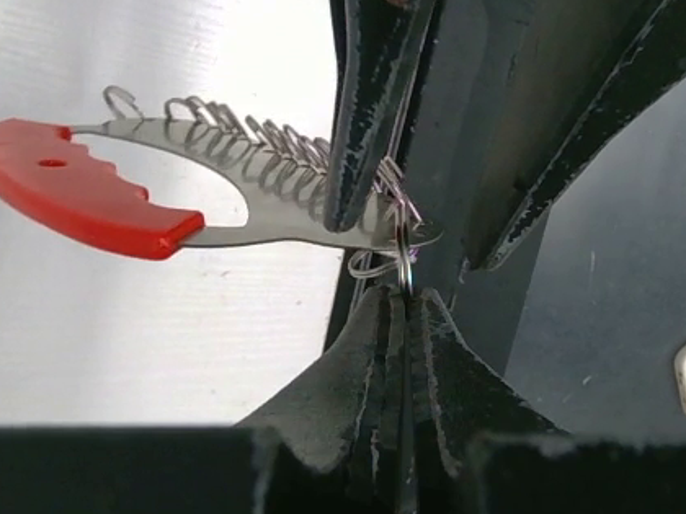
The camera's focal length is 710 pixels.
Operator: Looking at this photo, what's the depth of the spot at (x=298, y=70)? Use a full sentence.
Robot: Measured from the camera, the spot at (x=298, y=70) is 37.5 centimeters away.
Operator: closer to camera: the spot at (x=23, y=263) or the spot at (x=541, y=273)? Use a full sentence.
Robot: Of the spot at (x=23, y=263) and the spot at (x=541, y=273), the one in front from the camera's view is the spot at (x=23, y=263).
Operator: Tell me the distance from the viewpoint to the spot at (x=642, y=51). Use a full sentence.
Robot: The z-distance from the camera to the spot at (x=642, y=51) is 9.2 centimeters.
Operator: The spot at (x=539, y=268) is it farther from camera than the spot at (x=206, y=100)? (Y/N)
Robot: Y
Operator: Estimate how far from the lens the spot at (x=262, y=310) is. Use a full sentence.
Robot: From the lens, the spot at (x=262, y=310) is about 40.7 centimeters away.
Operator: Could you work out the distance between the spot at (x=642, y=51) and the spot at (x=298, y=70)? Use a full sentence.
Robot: Measured point to point, the spot at (x=642, y=51) and the spot at (x=298, y=70) are 29.9 centimeters apart.
